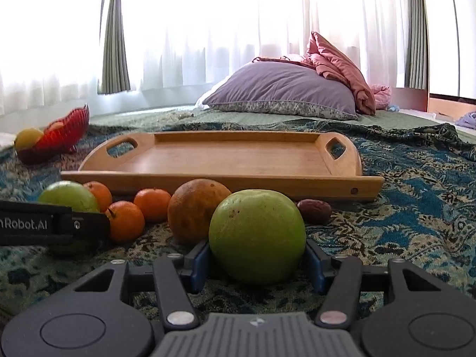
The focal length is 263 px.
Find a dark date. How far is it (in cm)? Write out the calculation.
Pixel: (314, 211)
Edges: (314, 199), (314, 224)
Size in pixels = 224 - 199 = 25 px
Actual size ~ 2.0 cm
Distance from the camera = focal length * actual size / size in pixels = 263 * 2.0 / 25 = 21.0 cm
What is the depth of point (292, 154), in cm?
38.9
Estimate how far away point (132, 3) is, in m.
1.448
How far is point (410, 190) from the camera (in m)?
0.260
